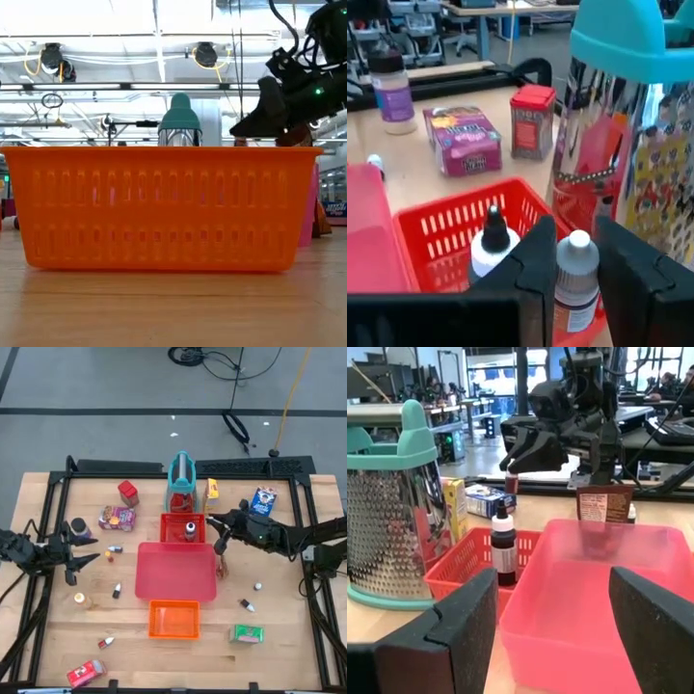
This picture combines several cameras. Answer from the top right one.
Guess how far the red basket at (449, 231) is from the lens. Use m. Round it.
0.27 metres

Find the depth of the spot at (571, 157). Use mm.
218 millimetres

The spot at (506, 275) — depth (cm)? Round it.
6 centimetres

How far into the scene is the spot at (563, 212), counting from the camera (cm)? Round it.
24 centimetres

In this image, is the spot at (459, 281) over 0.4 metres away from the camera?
no

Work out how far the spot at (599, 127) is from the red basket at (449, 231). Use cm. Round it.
16 centimetres

